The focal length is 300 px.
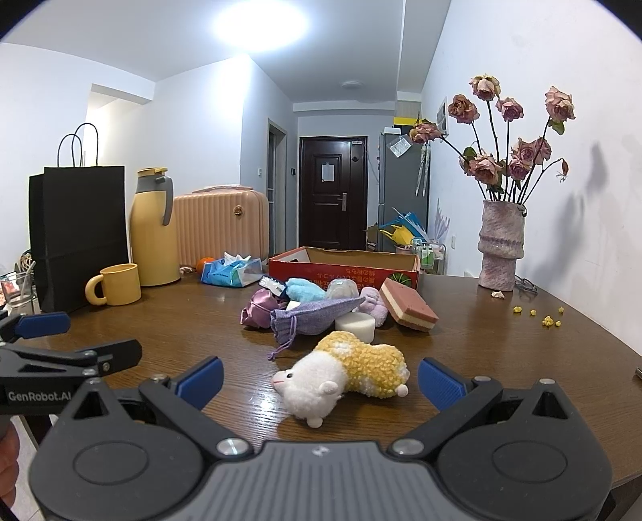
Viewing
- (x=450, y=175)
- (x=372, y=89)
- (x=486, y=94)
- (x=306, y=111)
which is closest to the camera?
(x=486, y=94)

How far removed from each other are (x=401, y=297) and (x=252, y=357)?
246mm

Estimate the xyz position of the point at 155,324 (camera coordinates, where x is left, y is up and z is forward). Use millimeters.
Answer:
(296, -63, 473)

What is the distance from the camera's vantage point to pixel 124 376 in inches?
12.19

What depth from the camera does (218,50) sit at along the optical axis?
7.663 ft

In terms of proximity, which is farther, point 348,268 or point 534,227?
point 534,227

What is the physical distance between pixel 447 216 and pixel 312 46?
2340 mm

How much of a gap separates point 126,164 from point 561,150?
4.310 meters

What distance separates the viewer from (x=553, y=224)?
690 millimetres

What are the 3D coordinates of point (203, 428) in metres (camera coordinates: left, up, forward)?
(0.028, -0.033, 0.061)

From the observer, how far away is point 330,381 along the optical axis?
25.7 centimetres

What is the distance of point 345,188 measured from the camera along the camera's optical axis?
4899mm

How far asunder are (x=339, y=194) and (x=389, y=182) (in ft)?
6.326

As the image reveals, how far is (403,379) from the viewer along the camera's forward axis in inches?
11.22

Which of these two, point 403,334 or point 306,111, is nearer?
point 403,334

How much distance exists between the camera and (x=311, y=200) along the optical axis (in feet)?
16.614

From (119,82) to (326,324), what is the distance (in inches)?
149.25

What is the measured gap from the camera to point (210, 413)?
0.266 meters

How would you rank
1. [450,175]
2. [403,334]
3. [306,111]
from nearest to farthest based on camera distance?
[403,334], [450,175], [306,111]

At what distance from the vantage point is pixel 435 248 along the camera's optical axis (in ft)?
7.239

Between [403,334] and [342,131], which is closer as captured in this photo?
[403,334]

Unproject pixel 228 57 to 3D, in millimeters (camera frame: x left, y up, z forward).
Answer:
(1067, 2664, 2537)

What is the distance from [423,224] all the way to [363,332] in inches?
120.22
